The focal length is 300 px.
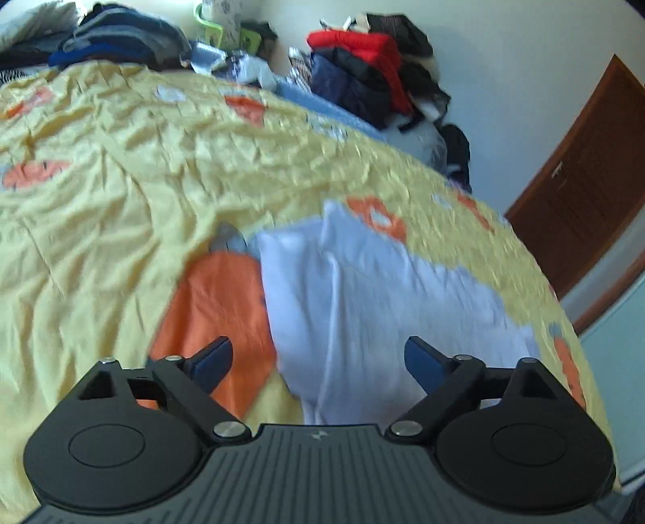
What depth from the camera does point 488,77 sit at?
1.50 meters

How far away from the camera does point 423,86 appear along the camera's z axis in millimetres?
1404

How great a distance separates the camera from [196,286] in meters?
0.20

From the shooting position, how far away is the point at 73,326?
136 millimetres

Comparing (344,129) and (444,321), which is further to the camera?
(344,129)

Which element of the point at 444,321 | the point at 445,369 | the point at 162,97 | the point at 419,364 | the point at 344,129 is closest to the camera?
the point at 445,369

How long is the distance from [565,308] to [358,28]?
255.5 cm

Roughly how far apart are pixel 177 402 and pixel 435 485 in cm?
6.3

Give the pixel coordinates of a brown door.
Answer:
(584, 193)

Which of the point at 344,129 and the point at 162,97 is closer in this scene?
the point at 162,97

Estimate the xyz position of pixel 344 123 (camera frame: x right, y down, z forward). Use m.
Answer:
(0.063, -0.356, 0.683)

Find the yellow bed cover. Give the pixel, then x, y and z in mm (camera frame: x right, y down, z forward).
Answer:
[102, 201], at (-182, -56, 202)

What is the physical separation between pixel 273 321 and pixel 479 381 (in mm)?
146

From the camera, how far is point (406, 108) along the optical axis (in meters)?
1.48

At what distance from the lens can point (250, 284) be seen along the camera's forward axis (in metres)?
0.23

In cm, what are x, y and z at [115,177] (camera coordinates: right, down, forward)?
(-19.1, -8.6, 22.9)

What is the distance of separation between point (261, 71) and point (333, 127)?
0.28 m

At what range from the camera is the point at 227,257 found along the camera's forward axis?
23.3 centimetres

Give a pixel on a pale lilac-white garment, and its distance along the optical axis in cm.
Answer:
(382, 290), 28.4 cm

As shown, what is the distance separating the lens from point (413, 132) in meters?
1.53
